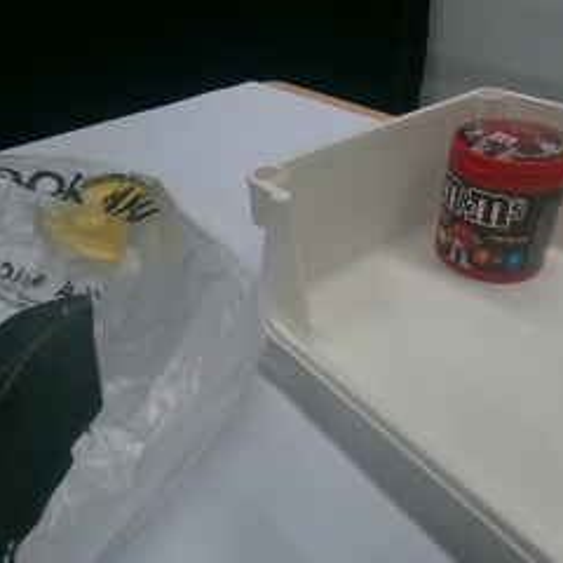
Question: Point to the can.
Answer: [498, 198]

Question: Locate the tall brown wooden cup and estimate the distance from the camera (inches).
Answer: no tall brown wooden cup in view

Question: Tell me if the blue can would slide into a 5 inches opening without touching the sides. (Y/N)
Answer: not in this picture

